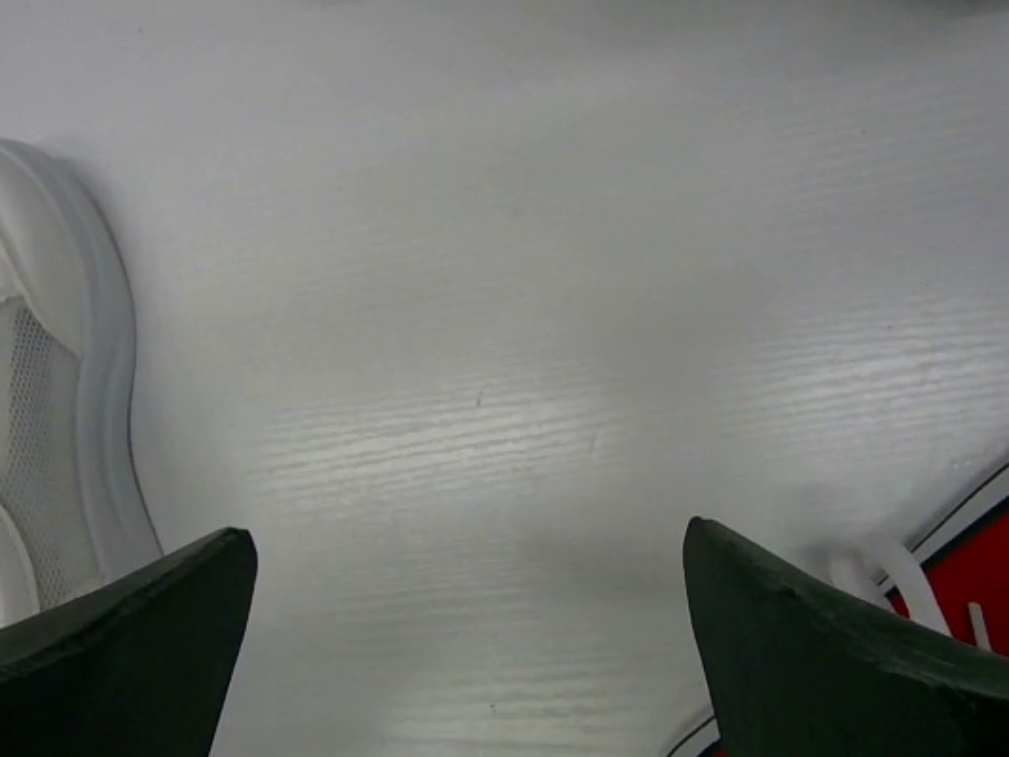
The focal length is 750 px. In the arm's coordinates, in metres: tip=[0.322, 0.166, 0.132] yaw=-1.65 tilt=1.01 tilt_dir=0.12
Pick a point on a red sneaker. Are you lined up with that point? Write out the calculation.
Red sneaker: pixel (1002, 575)
Going straight down, the gripper lands at: (577, 533)
Offset right in the image ≈ 0.113 m
Offset up in the image ≈ -0.012 m
Image right, in the arm's axes = (cos(yaw), sin(yaw)) = (cos(-1.65), sin(-1.65)) = (-0.079, -0.997)
Image up, in the arm's axes = (-sin(yaw), cos(yaw)) = (0.997, -0.079)
Move = offset right × image right + offset up × image up = 0.113 × (-0.079, -0.997) + (-0.012) × (0.997, -0.079) = (-0.021, -0.112) m
New position = tip + move = (0.322, 0.166) + (-0.021, -0.112) = (0.301, 0.054) m
Distance to move = √((-0.021)² + (-0.112)²) = 0.114 m
Lined up (within 0.02 m)? 0.114 ≥ 0.02, so no
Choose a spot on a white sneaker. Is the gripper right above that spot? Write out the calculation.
White sneaker: pixel (16, 513)
Going straight down, the gripper lands at: (577, 533)
Offset right in the image ≈ -0.172 m
Offset up in the image ≈ 0.008 m
Image right, in the arm's axes = (cos(yaw), sin(yaw)) = (cos(-1.65), sin(-1.65)) = (-0.079, -0.997)
Image up, in the arm's axes = (-sin(yaw), cos(yaw)) = (0.997, -0.079)
Move = offset right × image right + offset up × image up = -0.172 × (-0.079, -0.997) + 0.008 × (0.997, -0.079) = (0.022, 0.171) m
New position = tip + move = (0.322, 0.166) + (0.022, 0.171) = (0.344, 0.337) m
Distance to move = √(0.022² + 0.171²) = 0.172 m
Lined up (within 0.02 m)? 0.172 ≥ 0.02, so no
